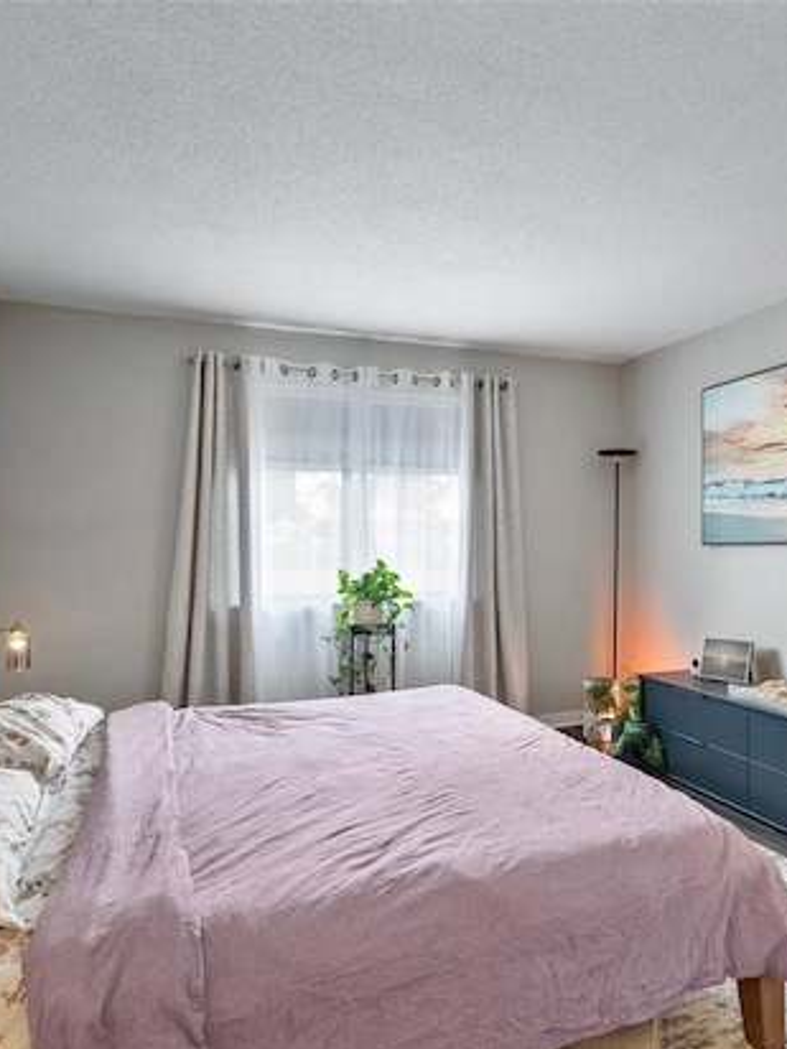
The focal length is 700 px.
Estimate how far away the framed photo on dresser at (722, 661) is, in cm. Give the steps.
Opposite edges: (697, 661), (755, 661)
Real span ~ 32.7 cm
Apparent span = 755 - 697 = 58 px
Distance = focal length * real span / apparent span = 700 * 32.7 / 58 = 394.7 cm
